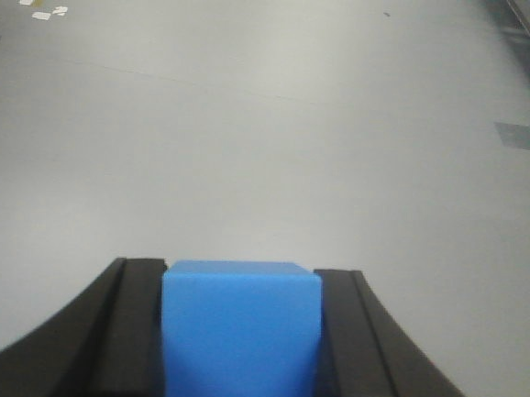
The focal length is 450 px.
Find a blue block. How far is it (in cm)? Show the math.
Location: (242, 348)
Endpoints: (163, 349), (316, 352)
Size in the image = sqrt((316 - 163)^2 + (352 - 349)^2) = 153 px
Real size ≈ 3.1 cm
Depth = focal length * real size / size in the image = 450 * 3.1 / 153 = 9.1 cm
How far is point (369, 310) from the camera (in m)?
0.095
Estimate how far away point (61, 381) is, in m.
0.066
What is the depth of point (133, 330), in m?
0.085
